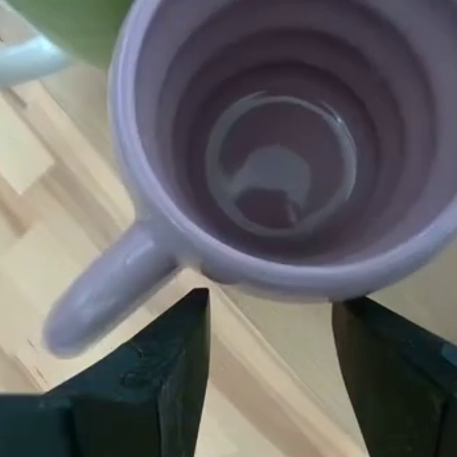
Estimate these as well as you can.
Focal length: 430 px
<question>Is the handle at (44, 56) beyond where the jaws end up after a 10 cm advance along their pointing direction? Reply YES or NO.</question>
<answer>NO.</answer>
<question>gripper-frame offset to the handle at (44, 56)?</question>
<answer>77 mm left; 60 mm up; 64 mm forward.</answer>
